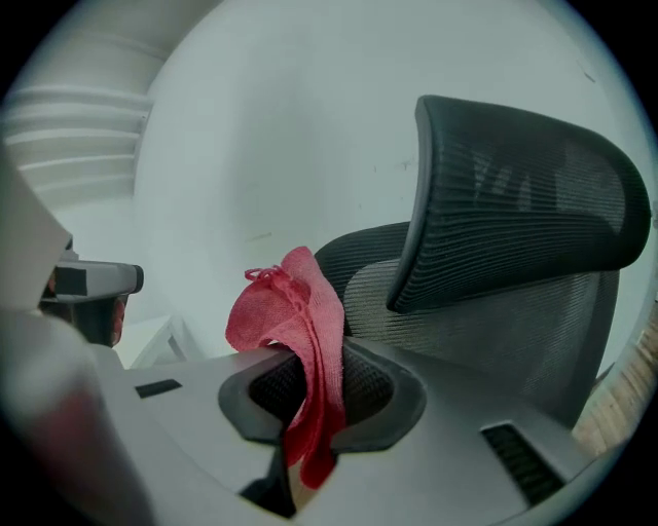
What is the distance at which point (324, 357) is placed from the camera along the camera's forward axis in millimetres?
83

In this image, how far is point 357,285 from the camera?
16.8 cm

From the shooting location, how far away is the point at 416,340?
0.473ft

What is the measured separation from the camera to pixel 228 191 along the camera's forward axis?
0.985 feet

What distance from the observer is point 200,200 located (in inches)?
13.42

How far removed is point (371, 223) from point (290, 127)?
0.228m

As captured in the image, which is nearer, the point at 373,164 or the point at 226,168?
the point at 373,164

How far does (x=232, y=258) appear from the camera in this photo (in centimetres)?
34.0

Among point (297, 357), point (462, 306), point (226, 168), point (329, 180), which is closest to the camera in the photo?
point (297, 357)

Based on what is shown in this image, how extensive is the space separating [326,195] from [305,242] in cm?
8.7

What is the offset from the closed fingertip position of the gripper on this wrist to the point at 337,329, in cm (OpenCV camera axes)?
(1.2, -1.1, -1.6)

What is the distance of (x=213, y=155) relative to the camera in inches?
11.46

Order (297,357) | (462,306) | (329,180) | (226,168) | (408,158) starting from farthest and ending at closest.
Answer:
(226,168) > (329,180) > (408,158) > (462,306) > (297,357)

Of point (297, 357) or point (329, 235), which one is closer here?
point (297, 357)

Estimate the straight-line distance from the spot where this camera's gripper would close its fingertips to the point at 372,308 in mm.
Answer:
79

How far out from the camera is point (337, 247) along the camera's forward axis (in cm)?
16.8

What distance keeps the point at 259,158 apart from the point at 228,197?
0.384 ft

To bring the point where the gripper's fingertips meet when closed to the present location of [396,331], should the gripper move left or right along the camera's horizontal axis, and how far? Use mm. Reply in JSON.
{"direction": "right", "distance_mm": 80}

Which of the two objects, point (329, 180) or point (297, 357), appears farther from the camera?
point (329, 180)

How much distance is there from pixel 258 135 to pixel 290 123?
0.250ft

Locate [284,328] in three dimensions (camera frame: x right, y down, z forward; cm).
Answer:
(-2.8, 4.2, 9.0)

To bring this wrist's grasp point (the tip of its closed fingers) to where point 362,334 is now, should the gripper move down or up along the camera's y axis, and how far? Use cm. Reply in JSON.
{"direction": "down", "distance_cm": 3.1}

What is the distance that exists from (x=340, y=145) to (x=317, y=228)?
0.460 ft

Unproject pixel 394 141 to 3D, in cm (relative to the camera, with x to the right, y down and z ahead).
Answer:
(9.5, -17.4, 18.3)

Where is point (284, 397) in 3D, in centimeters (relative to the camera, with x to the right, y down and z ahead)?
(-2.5, 7.6, 6.8)

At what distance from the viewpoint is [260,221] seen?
0.291m

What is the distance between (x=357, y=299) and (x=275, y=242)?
0.199 metres
